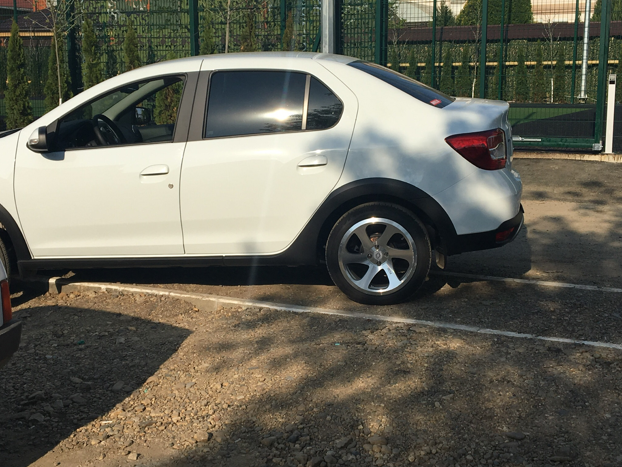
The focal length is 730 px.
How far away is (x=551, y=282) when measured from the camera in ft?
19.7

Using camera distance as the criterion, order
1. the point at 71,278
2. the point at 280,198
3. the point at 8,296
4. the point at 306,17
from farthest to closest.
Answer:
the point at 306,17
the point at 71,278
the point at 280,198
the point at 8,296

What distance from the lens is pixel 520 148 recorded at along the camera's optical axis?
13.4 metres

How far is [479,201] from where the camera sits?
17.1 feet

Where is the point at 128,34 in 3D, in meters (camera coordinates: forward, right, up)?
(15.28, -3.83, 4.16)

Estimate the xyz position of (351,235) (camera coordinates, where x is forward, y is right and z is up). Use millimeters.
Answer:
(5367, 302, -13)

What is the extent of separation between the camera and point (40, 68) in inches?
697

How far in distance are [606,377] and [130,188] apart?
3510mm

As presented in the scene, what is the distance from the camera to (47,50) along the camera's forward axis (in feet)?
58.9

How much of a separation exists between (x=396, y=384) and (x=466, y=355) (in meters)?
0.61

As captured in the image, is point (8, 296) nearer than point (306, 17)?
Yes

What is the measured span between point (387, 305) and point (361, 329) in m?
0.57

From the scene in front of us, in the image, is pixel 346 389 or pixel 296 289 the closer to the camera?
pixel 346 389

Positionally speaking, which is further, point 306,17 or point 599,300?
point 306,17

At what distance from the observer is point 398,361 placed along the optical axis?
4.41 metres

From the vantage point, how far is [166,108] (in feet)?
19.1

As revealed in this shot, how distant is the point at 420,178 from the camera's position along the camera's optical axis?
17.1 ft

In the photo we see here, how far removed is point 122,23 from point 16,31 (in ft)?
7.74

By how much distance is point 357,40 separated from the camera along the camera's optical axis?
46.5 ft

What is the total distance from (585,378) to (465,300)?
5.09 ft

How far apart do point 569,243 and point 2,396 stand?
216 inches

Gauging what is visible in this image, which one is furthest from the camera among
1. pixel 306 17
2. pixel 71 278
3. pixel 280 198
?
pixel 306 17

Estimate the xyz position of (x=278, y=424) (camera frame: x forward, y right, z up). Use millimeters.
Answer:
(3723, -166, -976)
